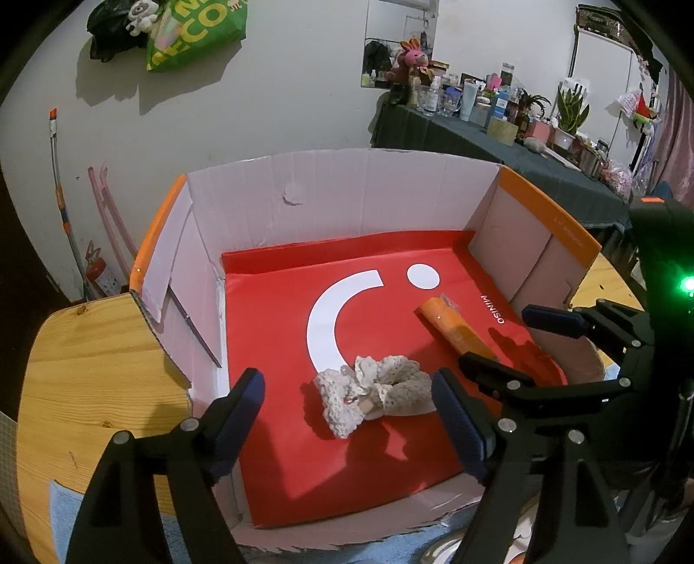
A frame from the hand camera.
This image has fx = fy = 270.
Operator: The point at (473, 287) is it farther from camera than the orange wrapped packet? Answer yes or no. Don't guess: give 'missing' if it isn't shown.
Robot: yes
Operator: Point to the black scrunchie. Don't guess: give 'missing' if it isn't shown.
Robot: missing
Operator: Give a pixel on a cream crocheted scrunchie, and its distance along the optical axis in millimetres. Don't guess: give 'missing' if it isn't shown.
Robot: (369, 391), 146 mm
